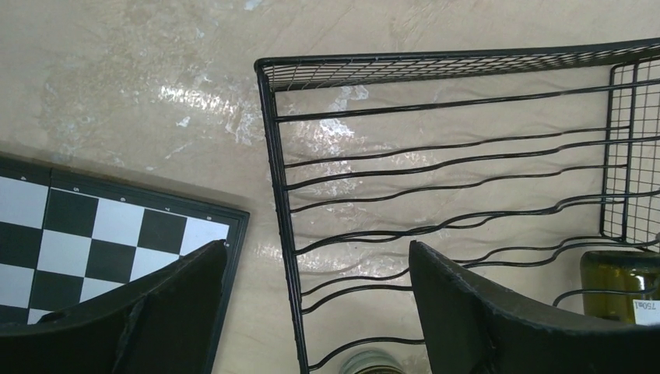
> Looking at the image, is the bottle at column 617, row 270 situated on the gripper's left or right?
right
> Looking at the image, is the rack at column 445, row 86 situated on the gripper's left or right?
right
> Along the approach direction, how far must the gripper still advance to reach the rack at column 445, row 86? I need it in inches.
8.4
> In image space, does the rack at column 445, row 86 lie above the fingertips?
yes
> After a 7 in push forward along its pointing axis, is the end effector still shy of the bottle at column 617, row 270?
no
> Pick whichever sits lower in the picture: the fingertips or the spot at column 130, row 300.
the spot at column 130, row 300
